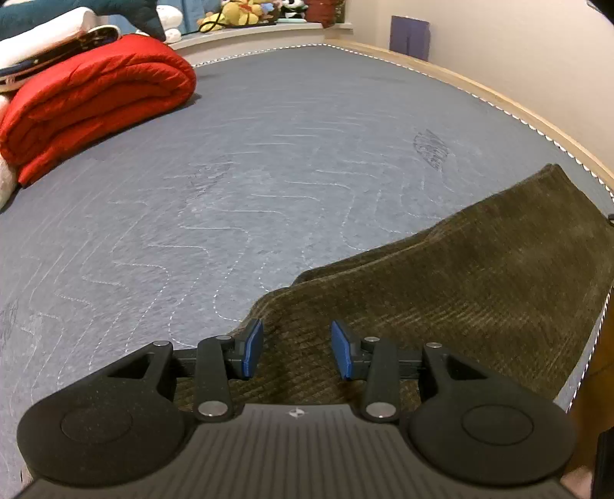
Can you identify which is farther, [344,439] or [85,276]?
[85,276]

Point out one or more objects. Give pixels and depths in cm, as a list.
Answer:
- folded red quilt (96, 103): 49.7 cm
- grey quilted mattress (268, 172): 41.7 cm

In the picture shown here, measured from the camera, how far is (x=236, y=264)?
0.31 metres

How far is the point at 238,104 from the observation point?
624mm

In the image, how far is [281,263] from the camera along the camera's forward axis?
0.996ft

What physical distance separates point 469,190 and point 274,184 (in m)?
0.30

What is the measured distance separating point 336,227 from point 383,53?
3.657 feet

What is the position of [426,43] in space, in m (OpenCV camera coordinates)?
(0.645, -1.075, 1.035)

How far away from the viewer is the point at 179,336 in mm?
251

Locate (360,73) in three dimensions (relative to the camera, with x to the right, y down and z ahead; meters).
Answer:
(0.210, -0.618, 0.809)

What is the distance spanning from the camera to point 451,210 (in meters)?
0.35

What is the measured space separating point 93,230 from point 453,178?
0.57 m

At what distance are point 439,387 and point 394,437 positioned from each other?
2.3 cm

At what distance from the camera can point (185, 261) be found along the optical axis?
31.0 centimetres

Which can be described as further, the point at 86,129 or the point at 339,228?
the point at 86,129

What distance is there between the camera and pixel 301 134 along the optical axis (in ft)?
1.63

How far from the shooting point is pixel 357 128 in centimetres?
51.1

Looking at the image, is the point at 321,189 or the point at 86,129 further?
the point at 86,129
